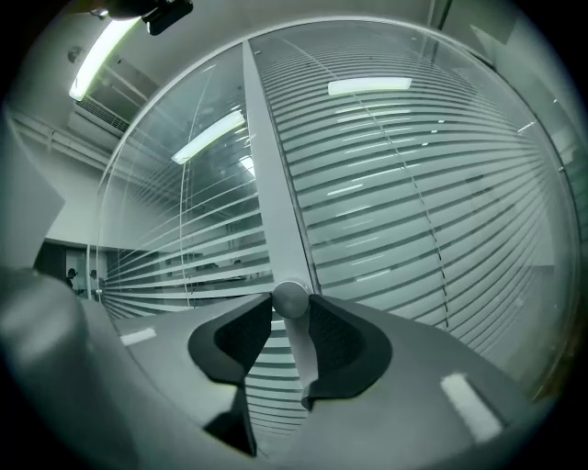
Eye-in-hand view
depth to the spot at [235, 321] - 2.7 inches.
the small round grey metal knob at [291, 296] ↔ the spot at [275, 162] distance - 5.2 inches.
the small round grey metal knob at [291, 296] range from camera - 4.4 inches.
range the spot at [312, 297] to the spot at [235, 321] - 2.3 inches.
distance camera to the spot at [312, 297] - 4.0 inches.
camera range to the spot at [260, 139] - 6.0 inches.
